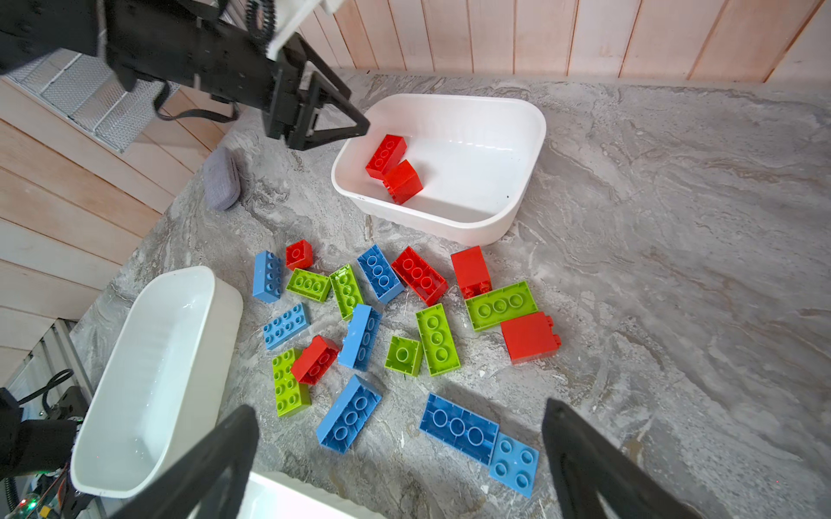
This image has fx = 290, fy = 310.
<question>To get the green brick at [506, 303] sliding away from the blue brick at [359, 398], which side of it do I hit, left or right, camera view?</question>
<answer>left</answer>
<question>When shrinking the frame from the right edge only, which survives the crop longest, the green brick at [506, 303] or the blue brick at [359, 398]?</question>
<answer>the blue brick</answer>
